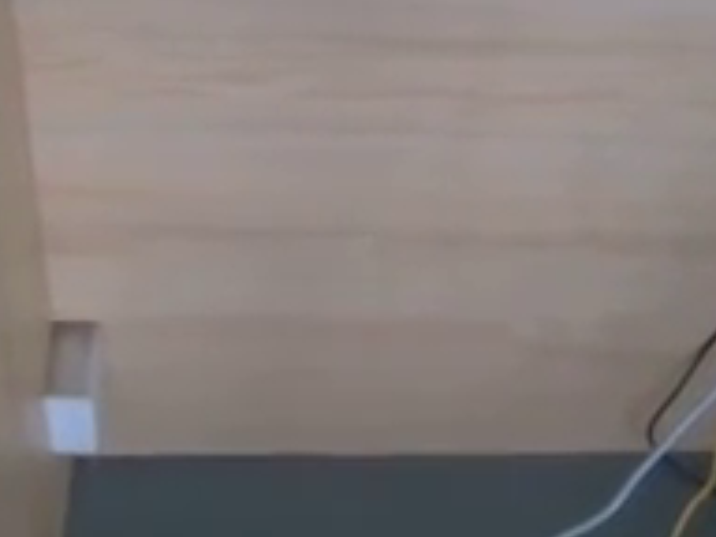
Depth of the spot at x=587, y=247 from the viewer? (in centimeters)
100.1
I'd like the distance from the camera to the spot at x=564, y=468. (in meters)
1.191
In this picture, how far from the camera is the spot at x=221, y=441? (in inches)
45.7
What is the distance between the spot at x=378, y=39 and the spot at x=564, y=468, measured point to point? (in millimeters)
537
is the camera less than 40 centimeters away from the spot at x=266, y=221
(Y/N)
N
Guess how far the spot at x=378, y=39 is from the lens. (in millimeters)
822
